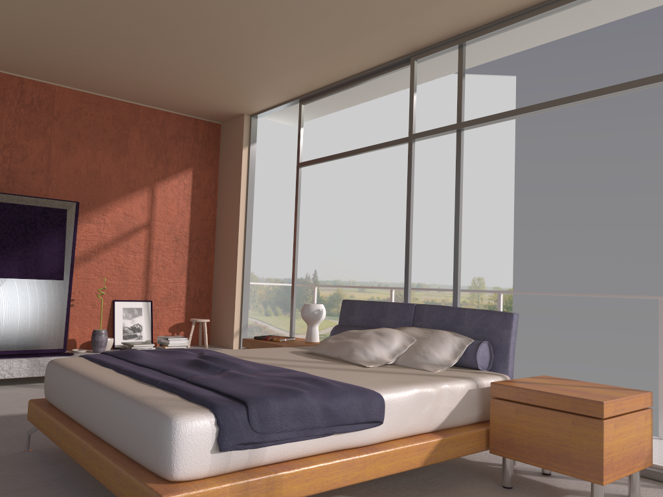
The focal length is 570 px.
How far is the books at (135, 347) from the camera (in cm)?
639.5
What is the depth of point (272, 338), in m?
5.186
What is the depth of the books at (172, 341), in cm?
662.7
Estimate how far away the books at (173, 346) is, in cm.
660.6
